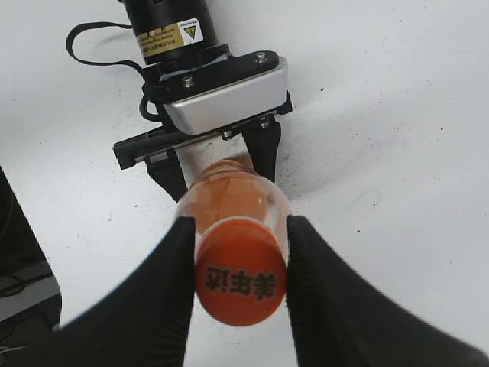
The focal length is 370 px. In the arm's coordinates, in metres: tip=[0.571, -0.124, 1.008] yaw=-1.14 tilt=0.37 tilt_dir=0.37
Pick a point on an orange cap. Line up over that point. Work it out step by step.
Orange cap: pixel (241, 280)
Spot straight below the gripper: (242, 248)
Error right in the picture ≈ -0.001 m
Error up in the picture ≈ -0.005 m
Picture right, in the arm's axes = (cos(yaw), sin(yaw)) = (cos(-1.14), sin(-1.14)) = (0.418, -0.909)
Picture up, in the arm's axes = (-sin(yaw), cos(yaw)) = (0.909, 0.418)
Move = error right * picture right + error up * picture up = -0.001 * (0.418, -0.909) + (-0.005) * (0.909, 0.418) = (-0.005, -0.001) m
Goal = tip + move = (0.571, -0.124) + (-0.005, -0.001) = (0.566, -0.125) m
Length of the move = sqrt((-0.005)^2 + (-0.001)^2) = 0.005 m
Lined up to begin with (within 0.02 m)? 0.005 < 0.02, so yes
